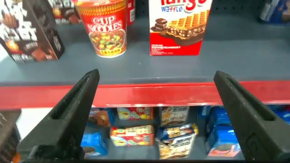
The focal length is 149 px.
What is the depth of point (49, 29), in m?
0.264
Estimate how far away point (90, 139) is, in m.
0.498
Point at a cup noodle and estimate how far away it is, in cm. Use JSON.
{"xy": [103, 27], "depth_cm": 24.4}
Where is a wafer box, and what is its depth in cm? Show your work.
Position in the image: (178, 27)
Opposite edges: (149, 27), (205, 27)
Span in pixels = 205 - 149 = 56 px
Real span ≈ 9.5 cm
Distance = focal length · real span / span in pixels = 149 · 9.5 / 56 = 25.3 cm
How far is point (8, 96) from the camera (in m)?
0.244
